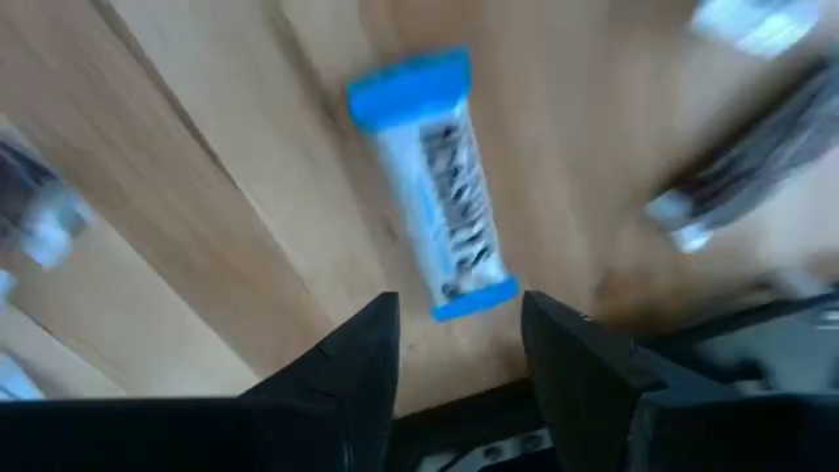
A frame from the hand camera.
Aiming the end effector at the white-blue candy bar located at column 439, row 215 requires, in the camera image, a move up.
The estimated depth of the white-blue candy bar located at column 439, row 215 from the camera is 5 inches.
